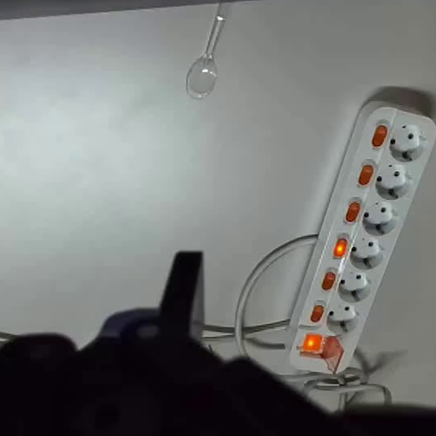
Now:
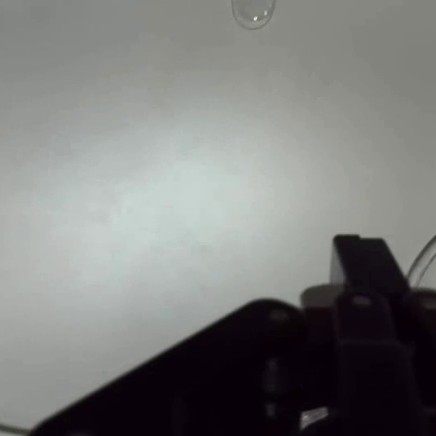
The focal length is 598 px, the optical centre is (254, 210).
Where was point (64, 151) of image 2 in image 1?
[47, 140]
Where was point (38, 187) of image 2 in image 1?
[21, 158]
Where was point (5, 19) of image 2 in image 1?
[31, 46]
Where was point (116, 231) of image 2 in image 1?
[68, 199]
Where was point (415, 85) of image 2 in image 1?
[285, 155]
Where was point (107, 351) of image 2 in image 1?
[37, 278]
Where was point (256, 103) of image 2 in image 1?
[185, 141]
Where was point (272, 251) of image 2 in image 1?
[171, 235]
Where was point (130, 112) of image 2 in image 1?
[100, 126]
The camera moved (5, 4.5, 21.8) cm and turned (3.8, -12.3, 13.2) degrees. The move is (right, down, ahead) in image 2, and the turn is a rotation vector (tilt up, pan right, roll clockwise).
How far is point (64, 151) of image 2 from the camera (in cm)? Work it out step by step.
Same point in image 1: (47, 140)
Lens distortion: small
Corrected for the turn = (47, 140) rotated by (-3.8, 12.3, -13.2) degrees = (177, 214)
Shift in x = 177 - 64 = 113 px
Pixels from centre = 177 - 254 = -77 px
Depth = (focal length * move right - pixels from centre * move ahead) / shift = (598 * 5 - (-77) * 21.8) / 113 = (2990 - (-1678.6)) / 113 = 4668.6 / 113 = 41.3 cm
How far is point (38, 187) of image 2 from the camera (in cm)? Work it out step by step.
Same point in image 1: (21, 158)
Lens distortion: small
Corrected for the turn = (21, 158) rotated by (-3.8, 12.3, -13.2) degrees = (158, 237)
Shift in x = 158 - 38 = 120 px
Pixels from centre = 158 - 254 = -96 px
Depth = (focal length * move right - pixels from centre * move ahead) / shift = (598 * 5 - (-96) * 21.8) / 120 = (2990 - (-2092.8)) / 120 = 5082.8 / 120 = 42.4 cm
